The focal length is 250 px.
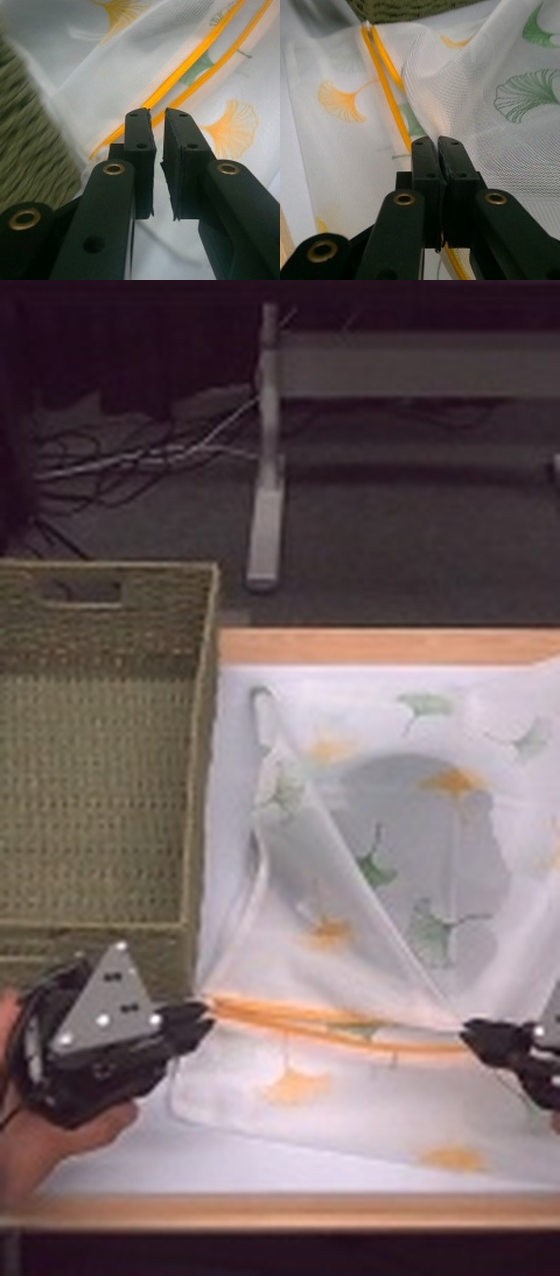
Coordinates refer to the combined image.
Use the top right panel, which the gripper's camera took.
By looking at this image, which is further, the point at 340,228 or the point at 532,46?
the point at 532,46

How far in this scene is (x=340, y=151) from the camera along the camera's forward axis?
7.58 inches

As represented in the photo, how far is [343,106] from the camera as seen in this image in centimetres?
21.4

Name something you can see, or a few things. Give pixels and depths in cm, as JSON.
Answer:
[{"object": "orange zipper", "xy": [392, 92], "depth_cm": 22.4}]

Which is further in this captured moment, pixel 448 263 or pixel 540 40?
pixel 540 40

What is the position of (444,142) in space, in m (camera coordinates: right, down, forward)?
(0.010, 0.001, 0.108)

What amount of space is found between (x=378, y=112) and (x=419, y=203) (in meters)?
0.154

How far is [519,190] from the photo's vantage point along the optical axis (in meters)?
0.193

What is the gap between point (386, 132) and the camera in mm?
206

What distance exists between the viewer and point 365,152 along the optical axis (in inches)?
7.64

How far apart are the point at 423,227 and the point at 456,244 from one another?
0.079 ft

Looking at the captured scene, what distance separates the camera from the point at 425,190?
80mm

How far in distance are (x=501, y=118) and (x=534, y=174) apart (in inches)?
2.23

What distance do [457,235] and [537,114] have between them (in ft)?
0.628

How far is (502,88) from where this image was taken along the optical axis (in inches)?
9.82

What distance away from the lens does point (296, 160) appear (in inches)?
7.25

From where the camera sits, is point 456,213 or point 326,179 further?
point 326,179

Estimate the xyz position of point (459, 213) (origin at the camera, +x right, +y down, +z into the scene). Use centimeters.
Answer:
(1.2, 2.3, 8.0)
